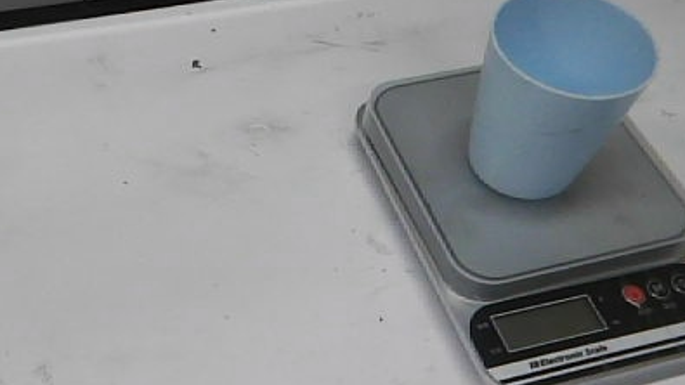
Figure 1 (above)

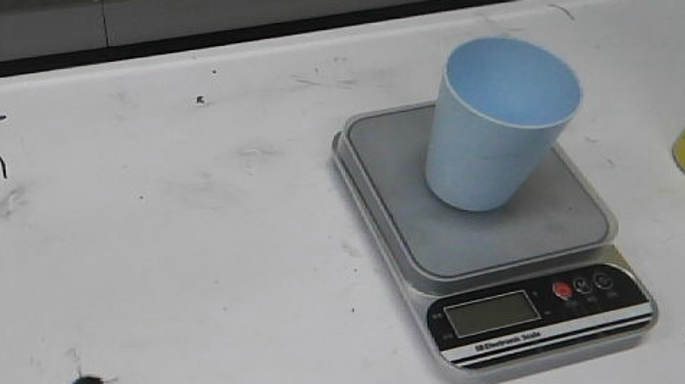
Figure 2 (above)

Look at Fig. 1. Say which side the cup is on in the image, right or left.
Right.
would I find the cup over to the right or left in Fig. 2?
Right.
